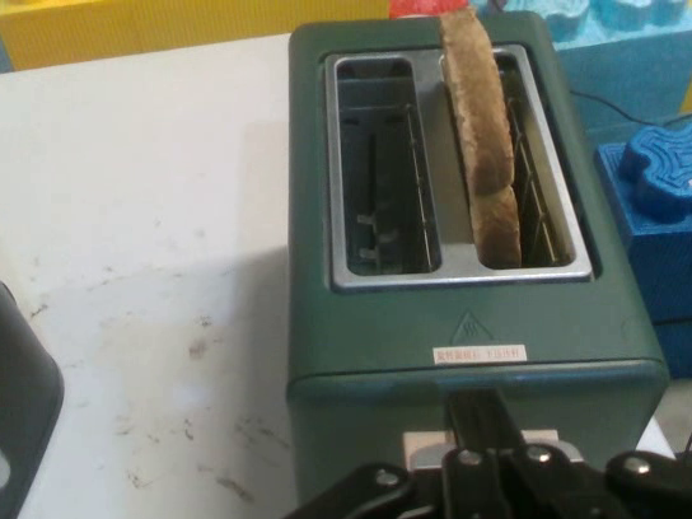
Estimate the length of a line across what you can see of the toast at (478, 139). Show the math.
True size ≈ 1.7 cm
Opposite edges: (459, 143), (509, 134)
Size in pixels = √((509 - 459)² + (143 - 134)²) = 51 px
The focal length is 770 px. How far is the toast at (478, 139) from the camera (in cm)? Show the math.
Distance = focal length × true size / size in pixels = 770 × 1.7 / 51 = 25.7 cm
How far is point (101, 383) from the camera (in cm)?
44.0
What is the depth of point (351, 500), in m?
0.128
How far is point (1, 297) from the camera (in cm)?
37.1
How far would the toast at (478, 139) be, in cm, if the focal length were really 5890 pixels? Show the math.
Distance = focal length × true size / size in pixels = 5890 × 1.7 / 51 = 196.3 cm
